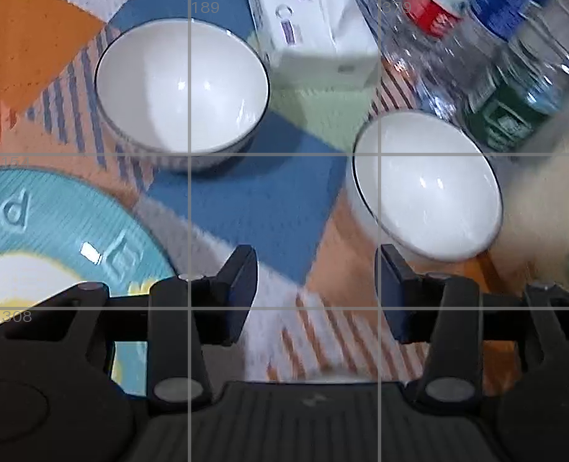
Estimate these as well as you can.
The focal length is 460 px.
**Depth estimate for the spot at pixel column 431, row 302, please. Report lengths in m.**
0.107

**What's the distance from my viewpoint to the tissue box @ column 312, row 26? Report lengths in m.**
0.350

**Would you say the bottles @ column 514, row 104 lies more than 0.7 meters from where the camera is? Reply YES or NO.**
NO

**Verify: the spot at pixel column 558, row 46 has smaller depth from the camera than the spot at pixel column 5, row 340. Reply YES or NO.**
NO

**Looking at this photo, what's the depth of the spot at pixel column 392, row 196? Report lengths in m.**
0.350

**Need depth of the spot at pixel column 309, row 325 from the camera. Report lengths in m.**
0.308

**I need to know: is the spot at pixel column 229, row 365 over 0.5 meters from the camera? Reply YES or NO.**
NO

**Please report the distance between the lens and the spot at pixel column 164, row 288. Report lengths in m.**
0.100

